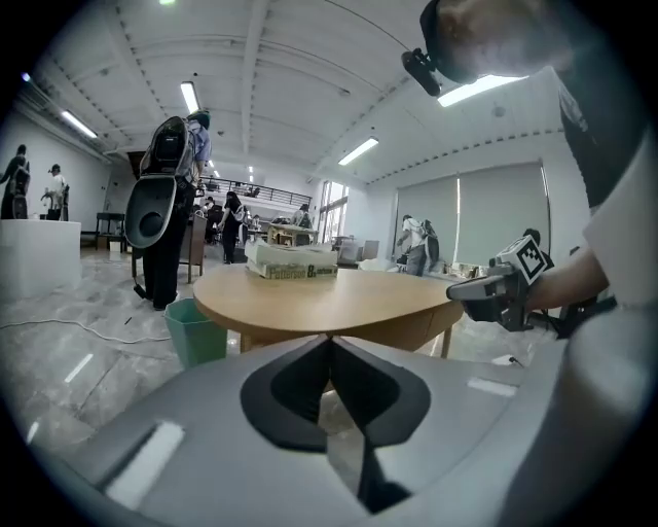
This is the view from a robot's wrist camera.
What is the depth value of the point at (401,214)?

400 centimetres

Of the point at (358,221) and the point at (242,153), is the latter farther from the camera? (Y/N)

N

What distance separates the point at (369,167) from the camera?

386 centimetres

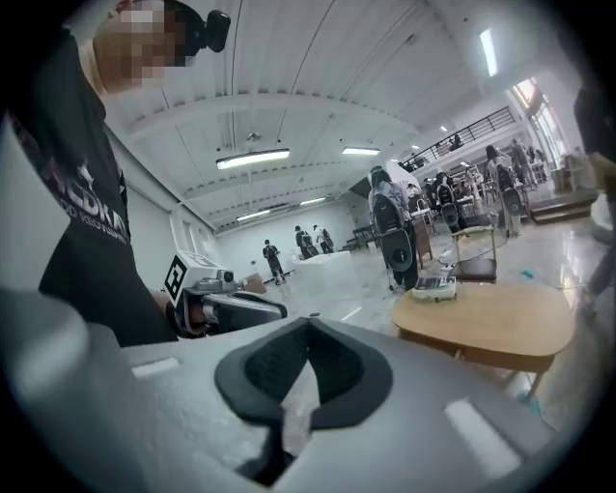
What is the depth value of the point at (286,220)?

497 centimetres

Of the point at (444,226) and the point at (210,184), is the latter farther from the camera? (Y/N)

N

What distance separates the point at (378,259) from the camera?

368 centimetres

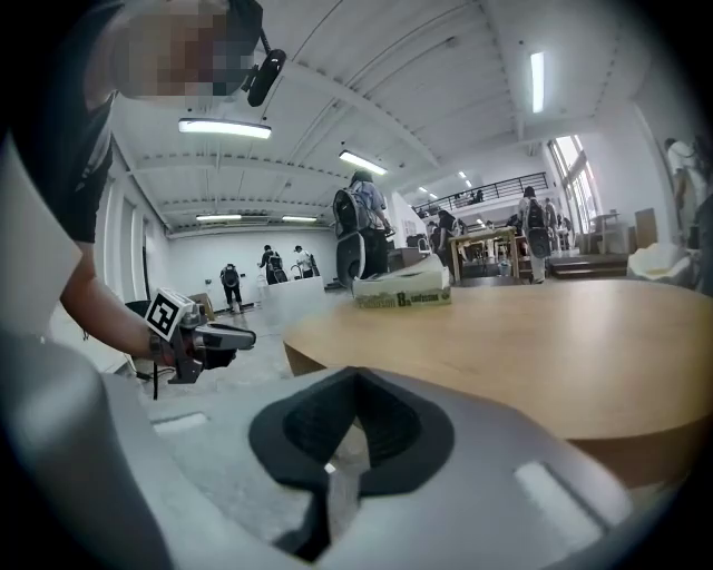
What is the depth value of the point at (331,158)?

299 centimetres

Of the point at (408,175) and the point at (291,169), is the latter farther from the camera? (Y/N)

N

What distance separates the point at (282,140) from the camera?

219 centimetres

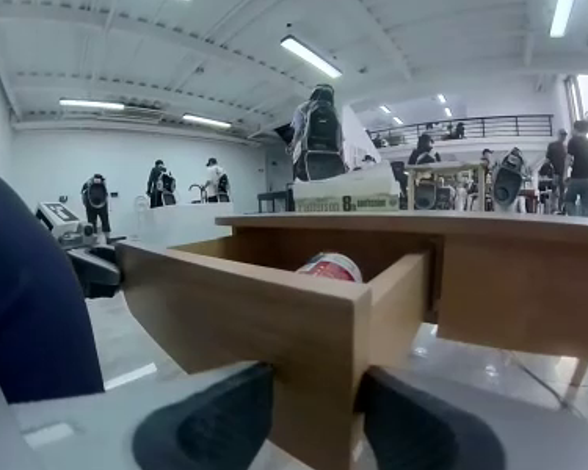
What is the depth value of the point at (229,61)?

321 centimetres

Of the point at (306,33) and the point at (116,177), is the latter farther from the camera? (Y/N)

Y

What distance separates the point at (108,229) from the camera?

383 centimetres

